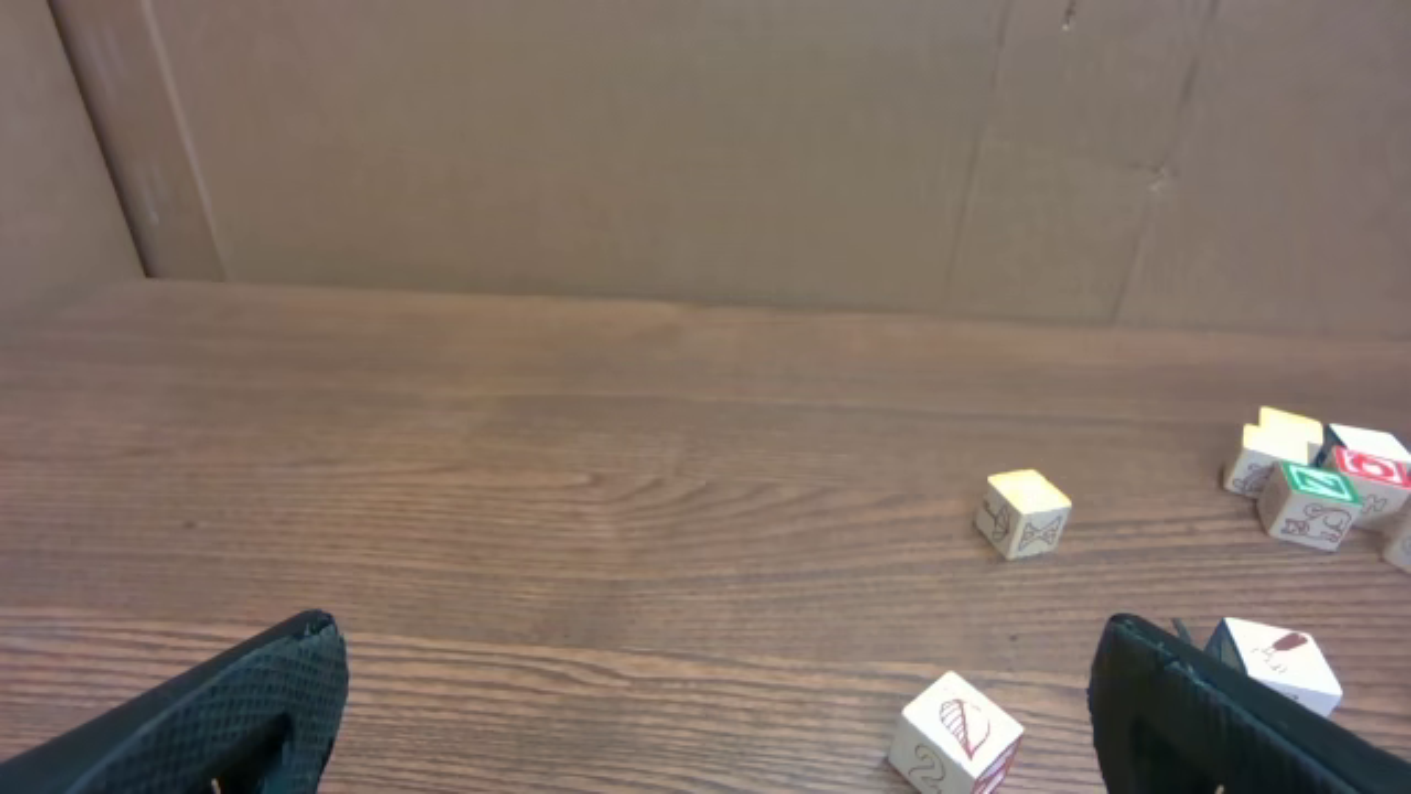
Would taping a card over the left half of the image leave the cream wooden hammer cube at <1026, 508> mostly uncovered?
yes
Turning the image 90 degrees counterclockwise, in which half would the cream wooden hammer cube at <1026, 508> land, top or bottom?
top
